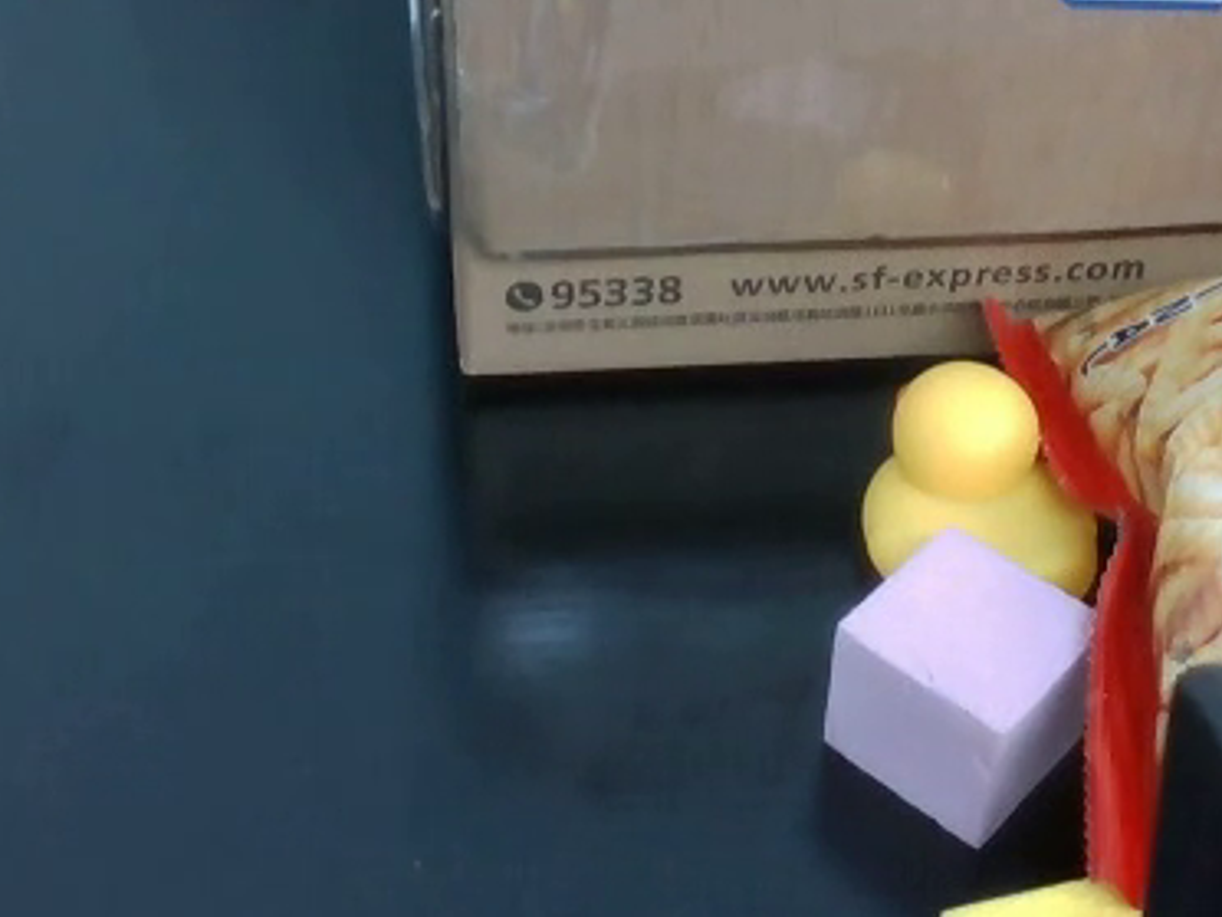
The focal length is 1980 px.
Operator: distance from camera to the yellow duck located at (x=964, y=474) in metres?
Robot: Approximately 0.408 metres.
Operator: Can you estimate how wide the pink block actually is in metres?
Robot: Approximately 0.048 metres.
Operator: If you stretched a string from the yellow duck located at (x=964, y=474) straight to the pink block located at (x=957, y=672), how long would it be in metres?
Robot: Approximately 0.056 metres.
